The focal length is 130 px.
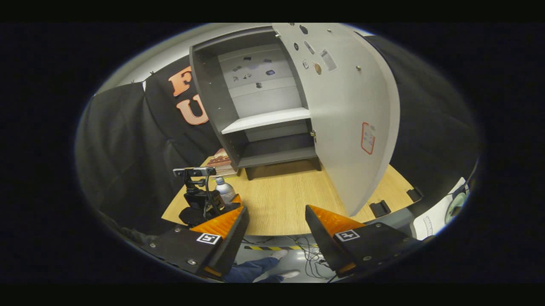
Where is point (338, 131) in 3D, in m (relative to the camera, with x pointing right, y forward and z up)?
(0.182, 0.314, 0.099)

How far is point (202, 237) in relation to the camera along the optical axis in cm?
6.6

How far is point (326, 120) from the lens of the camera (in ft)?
1.20

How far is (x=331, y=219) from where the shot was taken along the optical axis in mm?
103

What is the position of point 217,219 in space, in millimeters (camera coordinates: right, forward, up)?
(-56, 109, -65)

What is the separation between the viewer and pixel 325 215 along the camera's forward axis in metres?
0.11

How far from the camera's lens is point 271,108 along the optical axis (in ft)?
2.52

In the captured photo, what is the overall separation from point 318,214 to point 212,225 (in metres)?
0.10

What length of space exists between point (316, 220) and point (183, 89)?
1.22 m

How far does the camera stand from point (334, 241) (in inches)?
2.61

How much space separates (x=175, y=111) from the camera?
30.07 inches

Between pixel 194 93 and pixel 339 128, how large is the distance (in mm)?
1044

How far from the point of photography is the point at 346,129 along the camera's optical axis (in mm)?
264

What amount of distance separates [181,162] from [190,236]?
4.090 feet

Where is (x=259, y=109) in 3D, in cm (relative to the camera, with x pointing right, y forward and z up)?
(-8.9, 76.7, 40.1)

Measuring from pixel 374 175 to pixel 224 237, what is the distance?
261mm

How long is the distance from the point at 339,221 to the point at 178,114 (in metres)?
1.26

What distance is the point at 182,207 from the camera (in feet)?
1.88
